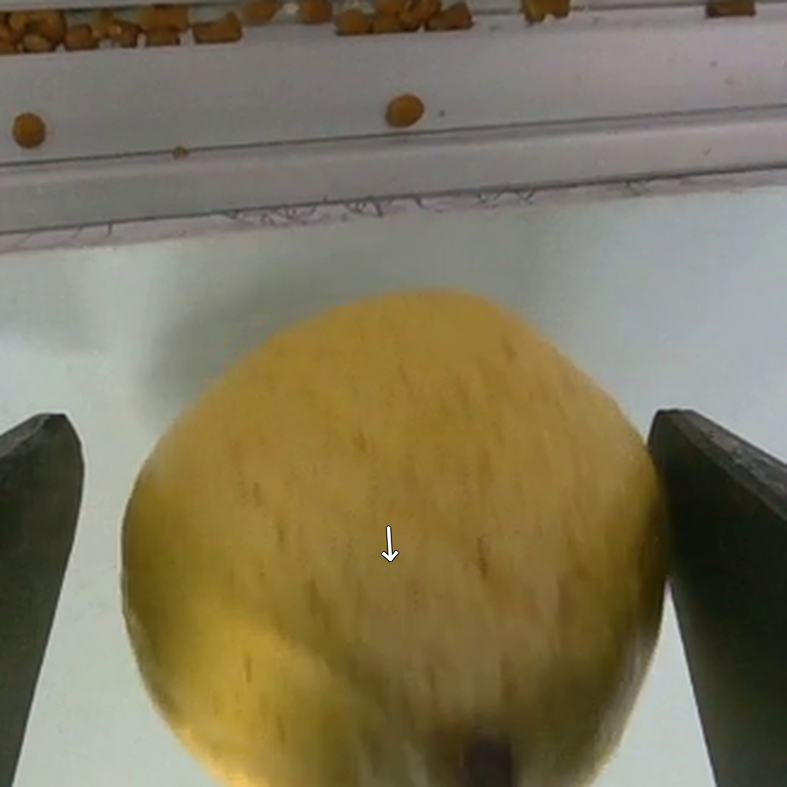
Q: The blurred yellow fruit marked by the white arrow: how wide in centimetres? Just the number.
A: 6.4
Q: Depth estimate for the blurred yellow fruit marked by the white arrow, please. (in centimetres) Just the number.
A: 11.4
